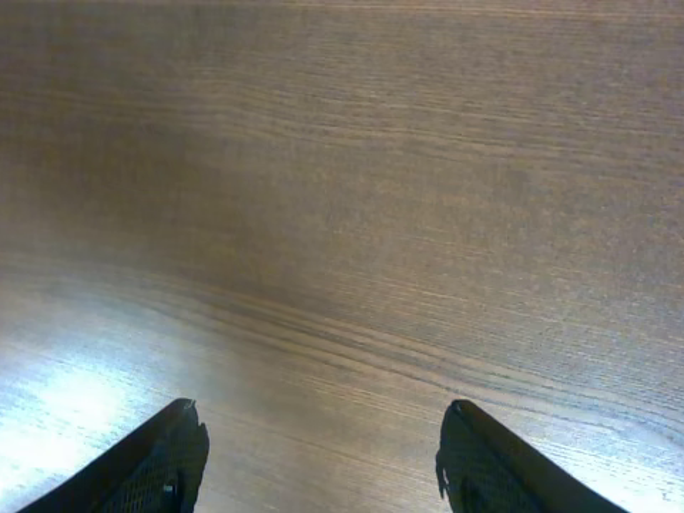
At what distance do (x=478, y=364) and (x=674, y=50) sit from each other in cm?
24.5

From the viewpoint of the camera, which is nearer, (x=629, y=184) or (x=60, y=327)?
(x=629, y=184)

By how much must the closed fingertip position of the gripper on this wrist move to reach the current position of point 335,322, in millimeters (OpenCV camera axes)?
(-1, 17, 269)

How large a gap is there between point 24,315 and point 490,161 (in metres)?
0.446

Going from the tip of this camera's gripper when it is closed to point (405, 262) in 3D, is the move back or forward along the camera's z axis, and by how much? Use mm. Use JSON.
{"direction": "forward", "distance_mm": 255}

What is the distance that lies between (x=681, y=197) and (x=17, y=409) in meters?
0.589

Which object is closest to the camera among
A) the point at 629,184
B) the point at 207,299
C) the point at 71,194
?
the point at 629,184

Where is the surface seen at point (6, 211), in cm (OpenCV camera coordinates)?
(-33.2, -4.4, 43.9)

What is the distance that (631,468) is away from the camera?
317 millimetres

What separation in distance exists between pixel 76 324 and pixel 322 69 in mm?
321

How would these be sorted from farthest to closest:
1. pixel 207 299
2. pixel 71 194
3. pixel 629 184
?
pixel 71 194
pixel 207 299
pixel 629 184

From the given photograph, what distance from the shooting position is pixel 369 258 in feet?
1.169

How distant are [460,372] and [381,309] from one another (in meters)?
0.073

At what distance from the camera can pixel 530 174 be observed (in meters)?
0.329

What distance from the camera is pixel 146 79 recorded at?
400mm

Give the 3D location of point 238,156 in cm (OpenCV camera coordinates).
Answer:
(-8.6, -8.3, 38.0)

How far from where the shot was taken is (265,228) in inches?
14.80

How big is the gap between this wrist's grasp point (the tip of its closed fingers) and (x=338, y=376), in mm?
275

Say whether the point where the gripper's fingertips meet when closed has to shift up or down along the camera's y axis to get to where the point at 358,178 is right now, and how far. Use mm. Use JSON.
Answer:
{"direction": "up", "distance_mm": 94}

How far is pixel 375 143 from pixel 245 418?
24.7 centimetres

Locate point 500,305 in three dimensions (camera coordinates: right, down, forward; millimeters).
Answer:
(113, 35, 335)

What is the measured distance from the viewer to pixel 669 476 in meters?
0.313

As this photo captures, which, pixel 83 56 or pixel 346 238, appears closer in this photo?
pixel 346 238

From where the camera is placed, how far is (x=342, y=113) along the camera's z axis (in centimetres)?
36.0

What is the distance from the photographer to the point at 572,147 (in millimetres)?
323

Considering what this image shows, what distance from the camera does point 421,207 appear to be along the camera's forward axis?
34.7 centimetres

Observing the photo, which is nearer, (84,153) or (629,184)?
(629,184)
